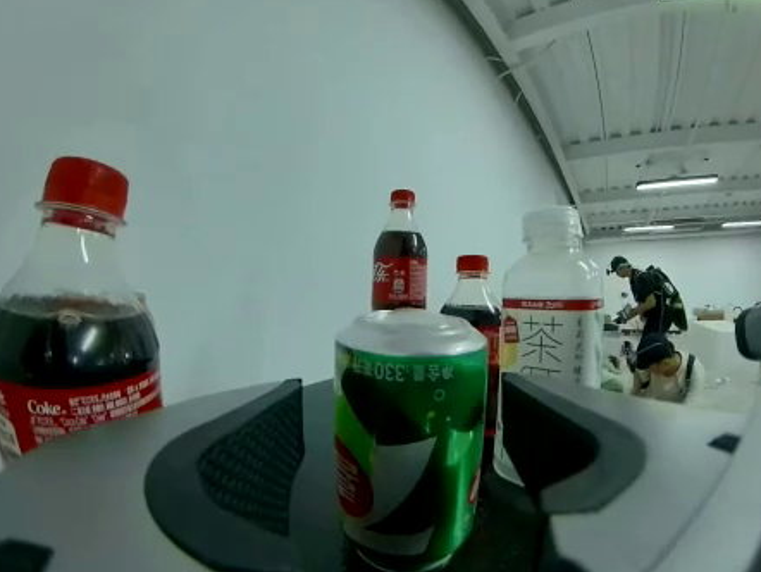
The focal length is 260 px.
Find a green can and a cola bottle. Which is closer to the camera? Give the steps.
Green can: pixel (410, 369), depth: about 9.1 cm
Cola bottle: pixel (398, 283), depth: about 26.5 cm
Depths: 9.1 < 26.5
Closer: green can
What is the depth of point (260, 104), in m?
0.472
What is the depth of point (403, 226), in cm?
28.4
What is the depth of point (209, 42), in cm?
36.9
